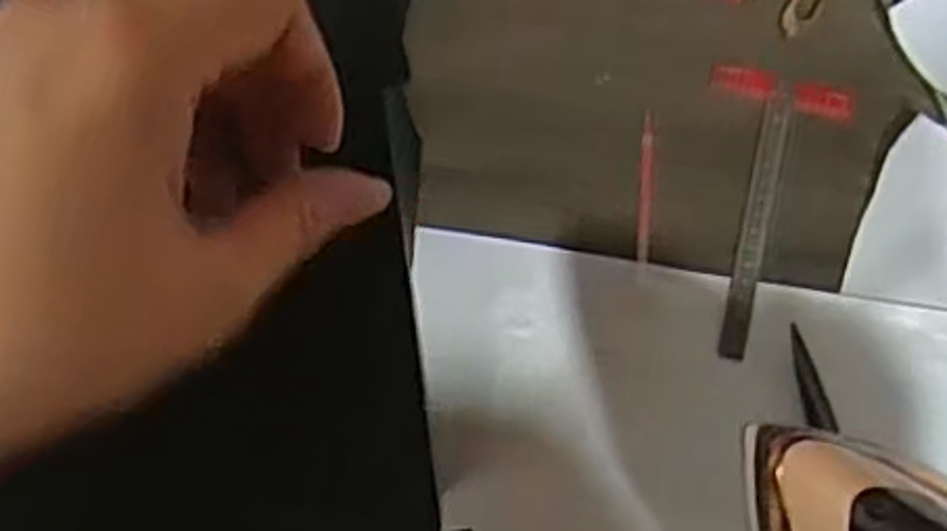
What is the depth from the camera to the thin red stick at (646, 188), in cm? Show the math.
Opposite edges: (650, 111), (641, 266)
True size across the line of sight ~ 8.9 cm
Size in pixels = sqrt((650 - 641)**2 + (266 - 111)**2) = 155 px
Focal length ~ 1180 px
Distance = focal length * true size / size in pixels = 1180 * 8.9 / 155 = 67.8 cm
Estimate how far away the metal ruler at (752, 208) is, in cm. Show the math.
Opposite edges: (784, 84), (727, 359)
True size across the line of sight ~ 16.2 cm
Size in pixels = sqrt((784 - 727)**2 + (359 - 84)**2) = 281 px
Distance = focal length * true size / size in pixels = 1180 * 16.2 / 281 = 68.0 cm
